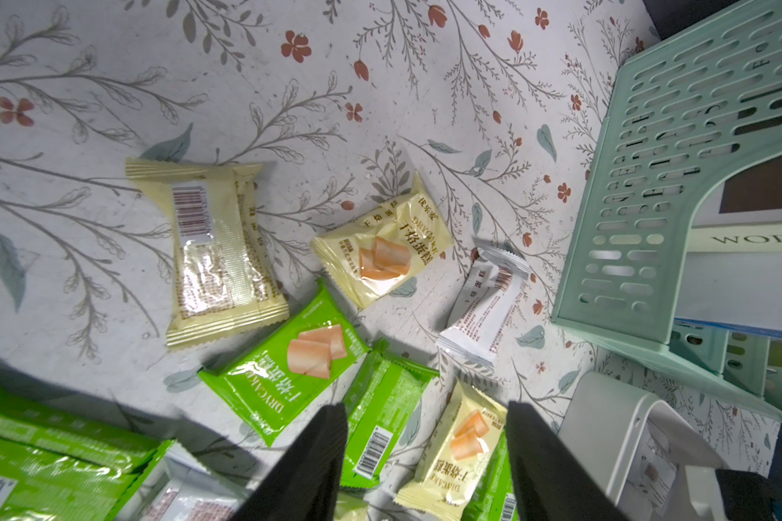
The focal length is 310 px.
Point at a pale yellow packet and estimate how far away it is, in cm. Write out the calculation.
Location: (451, 468)
Edge pixels: (428, 441), (485, 471)
Span in the image = √((485 − 428)² + (471 − 441)²) = 64 px
Real span ≈ 4.6 cm
Distance from the camera = focal length × real span / span in the image = 310 × 4.6 / 64 = 22.3 cm
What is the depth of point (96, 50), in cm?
14.4
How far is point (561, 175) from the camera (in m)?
0.282
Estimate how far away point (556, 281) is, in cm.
27.8
